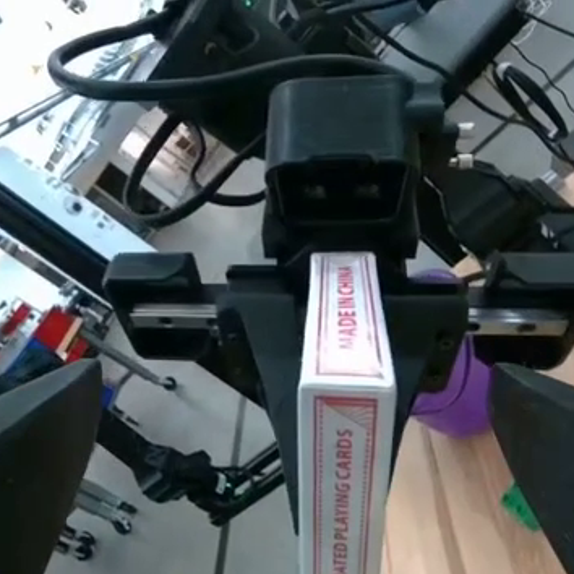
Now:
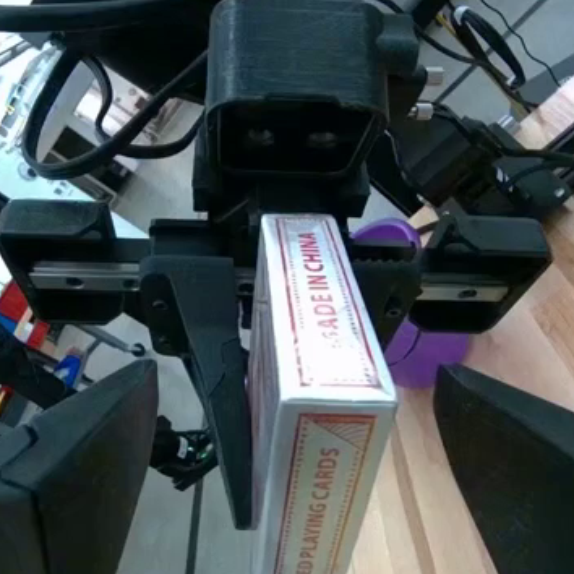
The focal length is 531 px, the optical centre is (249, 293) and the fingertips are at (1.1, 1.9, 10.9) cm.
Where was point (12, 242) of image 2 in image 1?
[117, 287]
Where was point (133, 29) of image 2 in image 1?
[224, 100]
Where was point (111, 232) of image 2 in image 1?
[196, 278]
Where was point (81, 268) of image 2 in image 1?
[171, 309]
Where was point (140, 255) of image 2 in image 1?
[217, 296]
